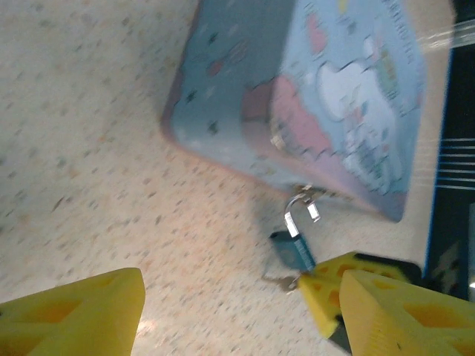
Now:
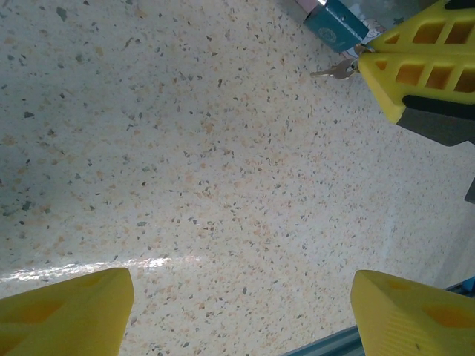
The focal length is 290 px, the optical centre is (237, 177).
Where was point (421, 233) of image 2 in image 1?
hidden
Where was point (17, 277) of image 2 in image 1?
out of view
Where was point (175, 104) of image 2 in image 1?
[109, 251]
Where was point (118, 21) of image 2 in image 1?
[47, 185]
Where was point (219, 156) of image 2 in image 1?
[157, 291]
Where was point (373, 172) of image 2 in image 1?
hidden
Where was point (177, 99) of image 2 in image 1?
[112, 246]
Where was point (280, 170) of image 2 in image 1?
[223, 288]
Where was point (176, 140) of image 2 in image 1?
hidden
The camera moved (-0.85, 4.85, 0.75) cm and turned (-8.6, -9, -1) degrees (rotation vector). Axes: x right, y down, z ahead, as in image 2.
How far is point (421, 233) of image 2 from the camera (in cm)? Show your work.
Match in image 1: hidden, so can't triangulate
Depth ≈ 35.8 cm
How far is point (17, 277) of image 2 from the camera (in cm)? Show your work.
Match in image 1: out of view, so can't triangulate
Depth ≈ 11.4 cm
